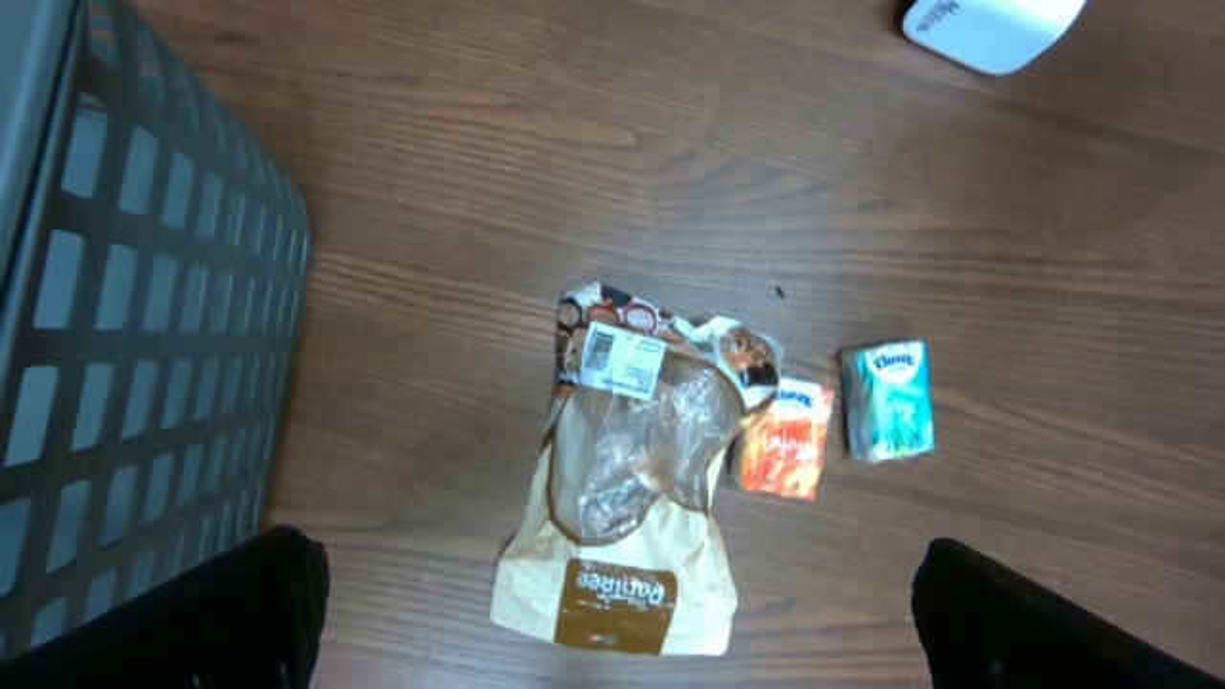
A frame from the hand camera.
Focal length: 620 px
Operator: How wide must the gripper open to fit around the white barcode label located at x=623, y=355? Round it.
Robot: ~5 cm
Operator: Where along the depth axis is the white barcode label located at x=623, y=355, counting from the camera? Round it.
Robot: ~38 cm
